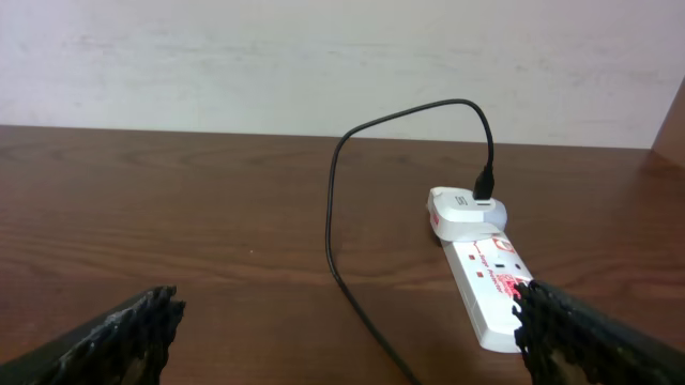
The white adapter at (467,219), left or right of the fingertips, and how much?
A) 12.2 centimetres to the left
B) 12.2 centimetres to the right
B)
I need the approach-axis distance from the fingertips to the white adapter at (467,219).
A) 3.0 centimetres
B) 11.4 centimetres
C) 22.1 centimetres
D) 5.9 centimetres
C)
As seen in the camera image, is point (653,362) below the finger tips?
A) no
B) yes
B)
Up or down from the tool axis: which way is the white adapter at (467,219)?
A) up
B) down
B)
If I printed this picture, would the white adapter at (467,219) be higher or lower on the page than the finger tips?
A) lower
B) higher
B)
